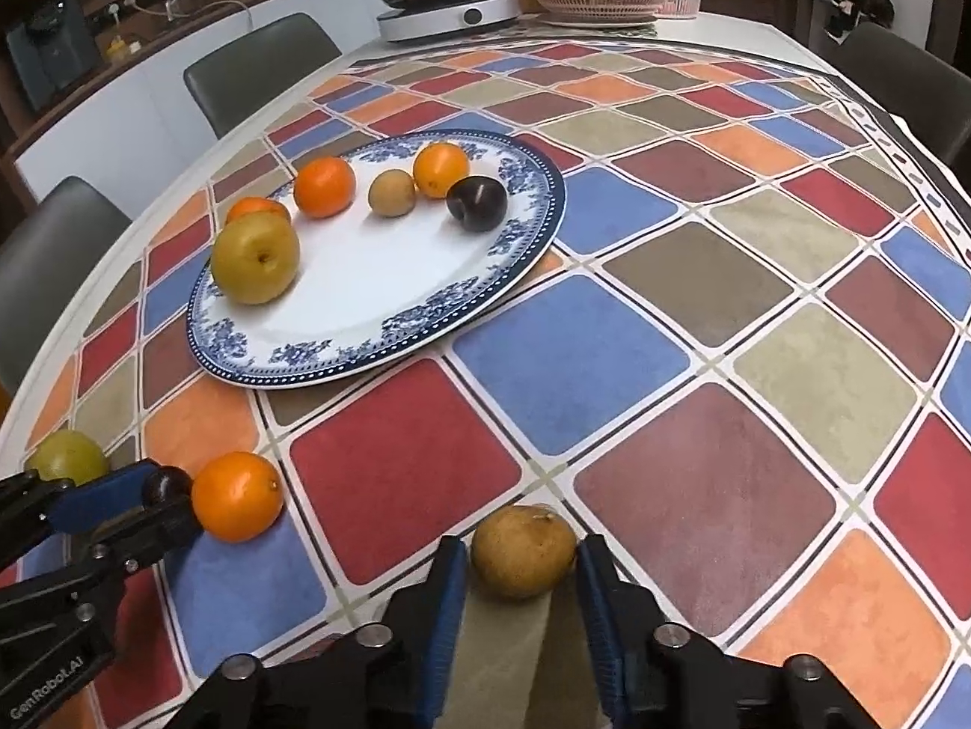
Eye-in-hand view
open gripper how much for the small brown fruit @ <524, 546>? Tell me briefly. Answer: Around 1.0 inches, I'd say.
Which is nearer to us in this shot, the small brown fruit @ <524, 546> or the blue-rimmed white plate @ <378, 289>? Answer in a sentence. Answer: The closer one is the small brown fruit.
